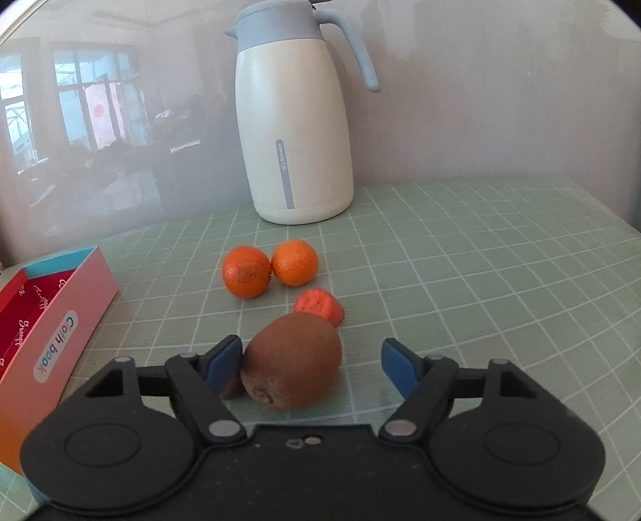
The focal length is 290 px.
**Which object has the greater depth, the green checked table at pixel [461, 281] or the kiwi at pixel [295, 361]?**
the green checked table

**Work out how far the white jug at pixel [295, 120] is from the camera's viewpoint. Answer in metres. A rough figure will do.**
0.27 m

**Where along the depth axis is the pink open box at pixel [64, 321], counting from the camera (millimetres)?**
185 mm

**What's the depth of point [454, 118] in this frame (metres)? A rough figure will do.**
0.38 m

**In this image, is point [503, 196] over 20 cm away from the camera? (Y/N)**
Y

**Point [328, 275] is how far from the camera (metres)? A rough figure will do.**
0.25 m

